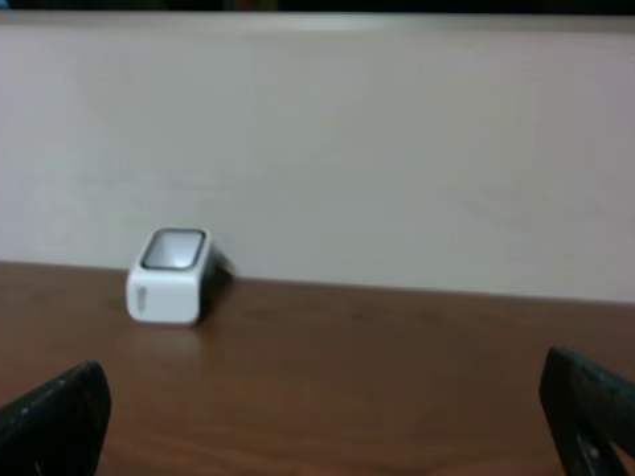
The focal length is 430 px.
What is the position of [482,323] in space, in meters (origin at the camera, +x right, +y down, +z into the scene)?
(0.216, 0.112, 0.561)

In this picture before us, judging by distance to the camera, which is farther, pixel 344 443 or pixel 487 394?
pixel 487 394

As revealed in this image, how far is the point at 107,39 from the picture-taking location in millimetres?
570

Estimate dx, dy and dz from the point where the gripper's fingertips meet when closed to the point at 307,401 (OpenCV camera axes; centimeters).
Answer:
(-0.9, 12.2, 31.5)

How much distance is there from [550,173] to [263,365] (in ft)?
1.468

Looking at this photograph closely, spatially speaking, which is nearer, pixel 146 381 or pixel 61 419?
pixel 61 419

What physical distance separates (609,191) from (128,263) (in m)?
0.702

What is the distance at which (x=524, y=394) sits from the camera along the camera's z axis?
0.431 metres

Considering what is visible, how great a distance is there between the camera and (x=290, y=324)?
1.773 ft

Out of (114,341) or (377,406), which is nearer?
(377,406)

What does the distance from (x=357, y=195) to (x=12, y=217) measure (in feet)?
1.762

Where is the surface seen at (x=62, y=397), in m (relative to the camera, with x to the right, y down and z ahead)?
(-0.047, 0.030, 0.079)

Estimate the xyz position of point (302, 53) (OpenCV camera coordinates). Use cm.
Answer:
(-2.0, -23.9, 55.4)

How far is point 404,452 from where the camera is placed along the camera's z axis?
35.6 centimetres

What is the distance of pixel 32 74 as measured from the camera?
59.3cm

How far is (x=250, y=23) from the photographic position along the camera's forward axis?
1.803 feet

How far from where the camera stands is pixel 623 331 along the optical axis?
55.2cm

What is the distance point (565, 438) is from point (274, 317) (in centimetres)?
48.2

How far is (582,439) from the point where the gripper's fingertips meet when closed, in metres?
0.054

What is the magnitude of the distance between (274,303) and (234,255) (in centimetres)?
10.8

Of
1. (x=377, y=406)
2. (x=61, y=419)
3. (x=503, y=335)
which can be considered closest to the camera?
(x=61, y=419)

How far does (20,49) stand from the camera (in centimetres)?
58.5

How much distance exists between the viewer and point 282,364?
1.518 feet

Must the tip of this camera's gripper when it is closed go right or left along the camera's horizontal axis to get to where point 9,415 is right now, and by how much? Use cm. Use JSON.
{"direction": "left", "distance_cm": 5.0}

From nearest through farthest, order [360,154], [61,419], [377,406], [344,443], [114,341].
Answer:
1. [61,419]
2. [344,443]
3. [377,406]
4. [114,341]
5. [360,154]

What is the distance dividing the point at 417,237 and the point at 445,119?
16.6cm

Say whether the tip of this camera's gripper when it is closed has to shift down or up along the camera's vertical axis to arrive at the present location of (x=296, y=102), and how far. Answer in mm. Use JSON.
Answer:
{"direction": "up", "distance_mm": 216}
